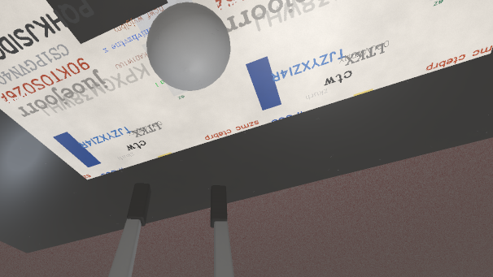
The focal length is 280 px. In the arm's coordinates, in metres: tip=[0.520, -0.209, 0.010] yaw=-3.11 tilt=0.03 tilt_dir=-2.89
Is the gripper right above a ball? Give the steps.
Ball: at (188, 46)
Spot straight below the gripper: (188, 64)
Gap right in the picture ≈ 0.000 m
Gap up in the picture ≈ 0.011 m
Picture right, in the arm's axes = (cos(yaw), sin(yaw)) = (cos(-3.11), sin(-3.11)) = (-1.000, -0.032)
Picture up, in the arm's axes = (-sin(yaw), cos(yaw)) = (0.032, -1.000)
Move = gap right × picture right + gap up × picture up = 0.000 × (-1.000, -0.032) + 0.011 × (0.032, -1.000) = (0.000, -0.011) m
Target = tip + move = (0.520, -0.209) + (0.000, -0.011) = (0.520, -0.220) m
Length of the move = √(0.000² + (-0.011)²) = 0.011 m
Lined up (within 0.02 m)? 0.011 < 0.02, so yes
